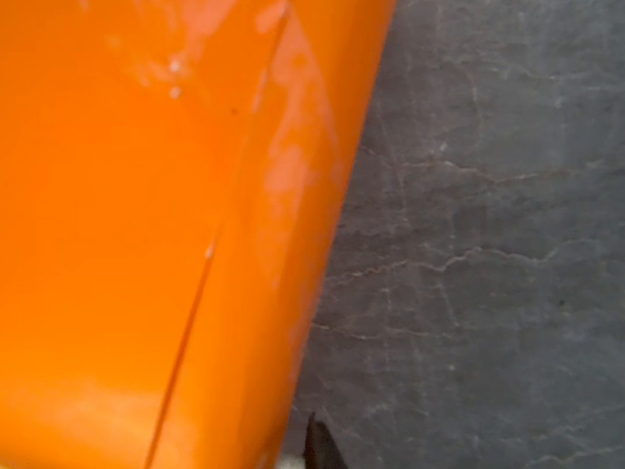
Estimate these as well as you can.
The distance between the lens and the surface at column 71, row 59 is 2.2 in.
The distance between the camera and the surface at column 582, row 246 comes out to 4.9 in.
The scene depth at the surface at column 495, row 155 is 5.0 in.
Looking through the camera, the surface at column 29, row 84 is about 2.2 in away.
